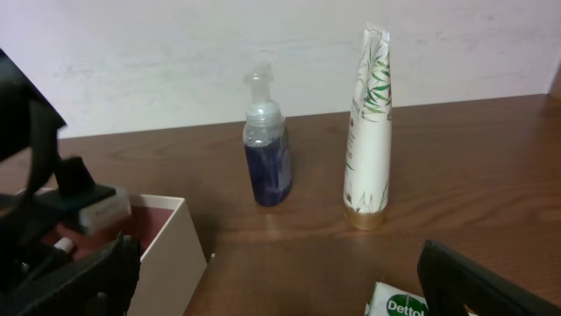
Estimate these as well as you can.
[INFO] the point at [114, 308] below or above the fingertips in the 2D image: below
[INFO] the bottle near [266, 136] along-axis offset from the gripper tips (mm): 235
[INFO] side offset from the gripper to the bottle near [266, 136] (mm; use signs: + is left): 15
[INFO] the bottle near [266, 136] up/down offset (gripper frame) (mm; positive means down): 43
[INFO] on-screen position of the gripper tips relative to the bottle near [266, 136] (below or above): below
